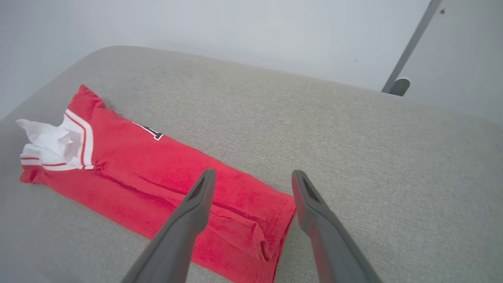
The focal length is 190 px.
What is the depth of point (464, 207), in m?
0.235
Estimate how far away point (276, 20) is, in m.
0.529
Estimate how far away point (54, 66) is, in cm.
89.3
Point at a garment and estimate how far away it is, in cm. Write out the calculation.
Pixel: (105, 160)
Edges: (131, 230), (174, 140)
Span in the image = √((174 - 131)² + (230 - 140)²) = 100 px
Actual span ≈ 13.7 cm
Distance from the camera = focal length × actual span / span in the image = 190 × 13.7 / 100 = 26.0 cm
